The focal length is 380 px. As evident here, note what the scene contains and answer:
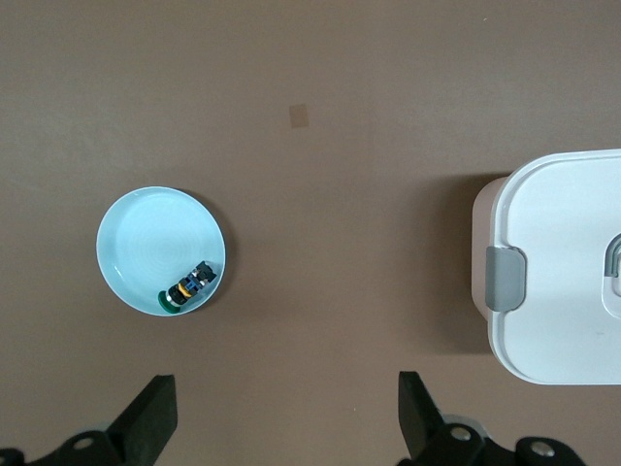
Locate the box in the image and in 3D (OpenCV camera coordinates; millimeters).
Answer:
[558,267], at (236, 29, 359)

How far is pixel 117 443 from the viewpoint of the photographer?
0.361ft

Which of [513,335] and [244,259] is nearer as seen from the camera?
[513,335]

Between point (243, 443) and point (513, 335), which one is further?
point (243, 443)

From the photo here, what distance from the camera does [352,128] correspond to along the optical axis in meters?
0.50

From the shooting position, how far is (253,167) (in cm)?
51.4

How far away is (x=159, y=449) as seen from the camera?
135mm

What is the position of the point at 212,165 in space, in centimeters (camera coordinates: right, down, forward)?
(-13.9, -9.9, 51.8)

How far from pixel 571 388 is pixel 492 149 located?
14.33 inches

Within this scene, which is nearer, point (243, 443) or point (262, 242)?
point (262, 242)

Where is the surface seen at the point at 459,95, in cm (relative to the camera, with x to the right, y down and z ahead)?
(18.8, -18.2, 48.1)

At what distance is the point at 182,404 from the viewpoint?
583 mm

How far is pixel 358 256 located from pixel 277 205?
134mm

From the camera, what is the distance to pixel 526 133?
1.585ft

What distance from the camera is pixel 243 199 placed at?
0.52 metres

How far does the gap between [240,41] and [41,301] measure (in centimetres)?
48.5

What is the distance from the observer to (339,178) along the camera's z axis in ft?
1.67

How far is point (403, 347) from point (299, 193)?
0.873 feet
